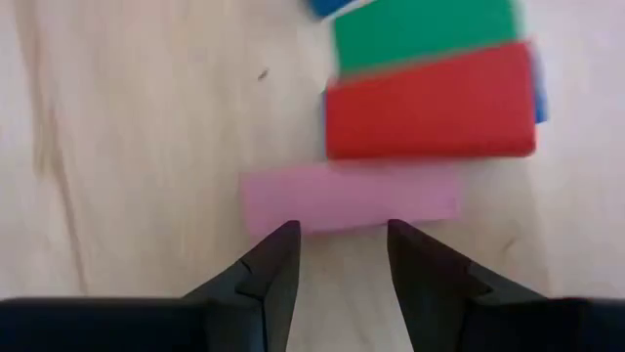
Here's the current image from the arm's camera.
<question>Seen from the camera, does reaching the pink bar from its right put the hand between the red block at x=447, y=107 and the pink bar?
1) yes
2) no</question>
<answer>1</answer>
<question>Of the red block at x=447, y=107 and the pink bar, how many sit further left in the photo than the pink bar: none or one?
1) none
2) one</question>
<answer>1</answer>
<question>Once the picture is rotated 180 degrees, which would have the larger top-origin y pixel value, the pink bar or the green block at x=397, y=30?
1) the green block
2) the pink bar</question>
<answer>1</answer>
